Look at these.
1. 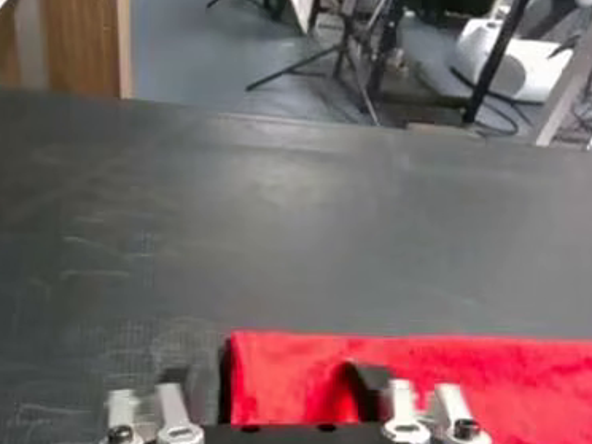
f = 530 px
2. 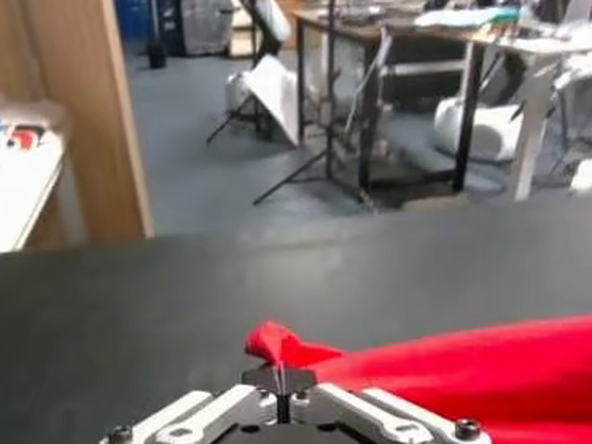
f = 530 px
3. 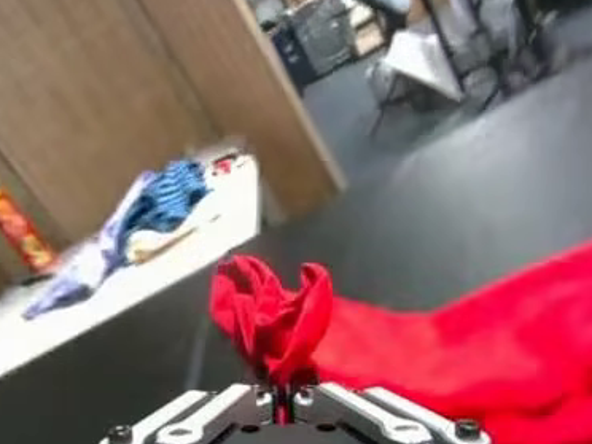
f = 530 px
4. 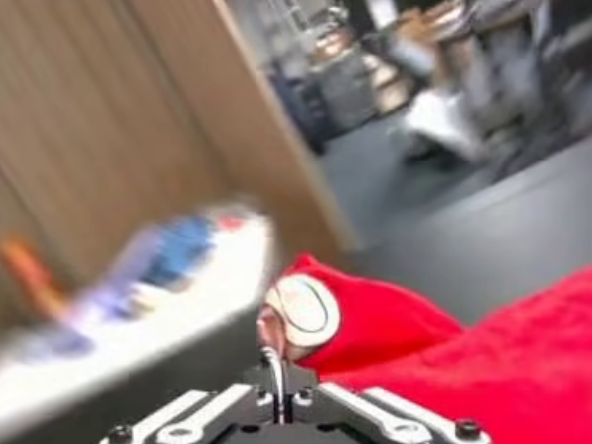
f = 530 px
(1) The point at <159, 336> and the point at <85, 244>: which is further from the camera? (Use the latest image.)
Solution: the point at <85, 244>
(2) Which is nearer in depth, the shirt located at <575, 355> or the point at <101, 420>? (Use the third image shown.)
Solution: the shirt located at <575, 355>
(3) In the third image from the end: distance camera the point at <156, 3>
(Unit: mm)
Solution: 6144 millimeters
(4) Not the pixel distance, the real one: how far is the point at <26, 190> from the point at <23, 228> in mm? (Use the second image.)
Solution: 106 millimeters
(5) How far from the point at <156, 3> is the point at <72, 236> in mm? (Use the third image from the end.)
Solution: 5782 millimeters
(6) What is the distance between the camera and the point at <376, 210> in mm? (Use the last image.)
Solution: 3304 millimeters
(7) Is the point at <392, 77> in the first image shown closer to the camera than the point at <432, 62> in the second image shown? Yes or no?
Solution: yes
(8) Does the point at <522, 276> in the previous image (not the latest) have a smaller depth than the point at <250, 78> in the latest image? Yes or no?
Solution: yes
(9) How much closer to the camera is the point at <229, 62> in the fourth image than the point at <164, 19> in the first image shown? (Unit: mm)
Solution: 1759 millimeters
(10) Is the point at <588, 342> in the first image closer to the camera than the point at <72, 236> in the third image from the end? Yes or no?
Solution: yes
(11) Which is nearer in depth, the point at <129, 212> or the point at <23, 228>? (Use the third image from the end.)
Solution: the point at <23, 228>
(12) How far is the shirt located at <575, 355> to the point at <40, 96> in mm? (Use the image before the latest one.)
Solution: 1304 millimeters
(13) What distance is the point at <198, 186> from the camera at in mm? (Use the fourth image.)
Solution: 1406 millimeters
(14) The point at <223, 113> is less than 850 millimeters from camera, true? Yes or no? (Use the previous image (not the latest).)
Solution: no
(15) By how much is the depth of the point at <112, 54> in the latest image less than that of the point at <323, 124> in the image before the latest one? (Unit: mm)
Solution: 3008 millimeters
